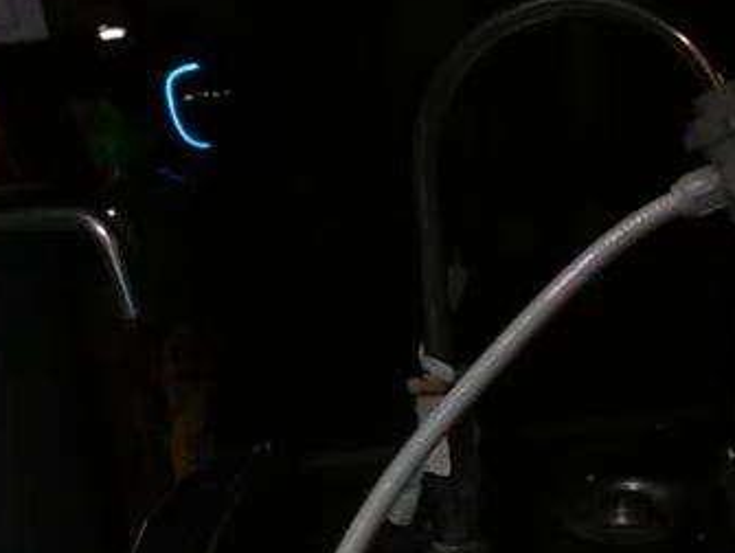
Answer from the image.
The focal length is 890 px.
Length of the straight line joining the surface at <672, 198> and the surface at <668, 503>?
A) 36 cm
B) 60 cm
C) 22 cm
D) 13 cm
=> C
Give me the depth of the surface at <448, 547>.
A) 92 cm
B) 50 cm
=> B
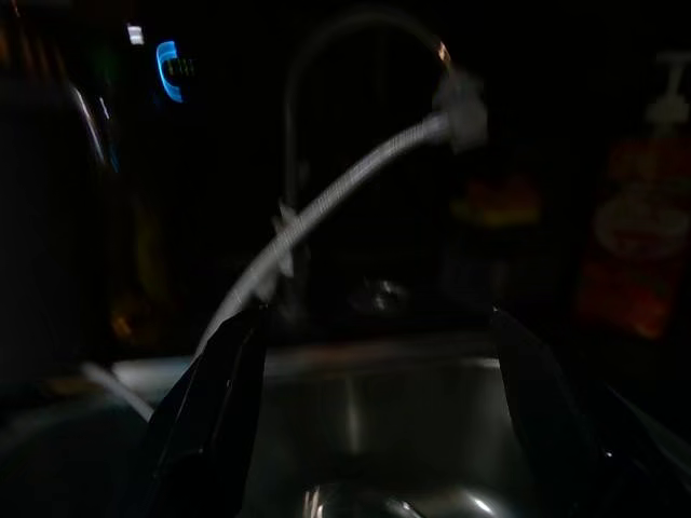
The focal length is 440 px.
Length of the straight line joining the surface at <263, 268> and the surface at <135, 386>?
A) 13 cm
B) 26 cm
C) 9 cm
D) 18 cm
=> D
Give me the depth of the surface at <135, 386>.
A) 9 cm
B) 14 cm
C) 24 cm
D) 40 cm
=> D
